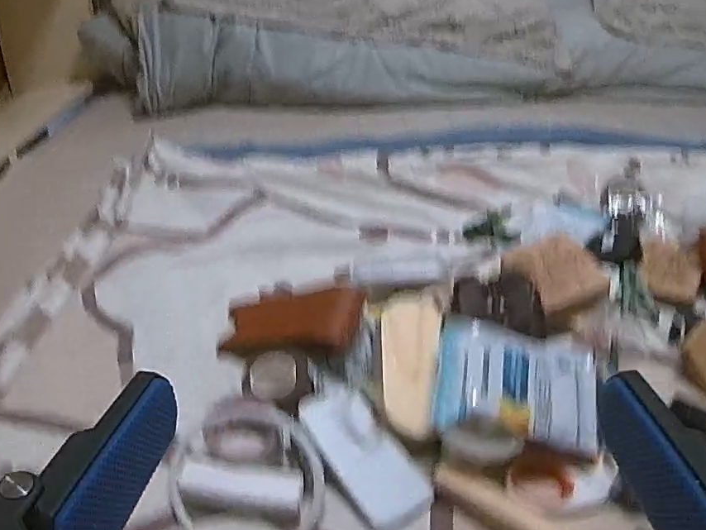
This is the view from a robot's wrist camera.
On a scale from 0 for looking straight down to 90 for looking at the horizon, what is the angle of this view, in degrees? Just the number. 53
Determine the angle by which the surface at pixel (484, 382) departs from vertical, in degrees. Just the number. 78
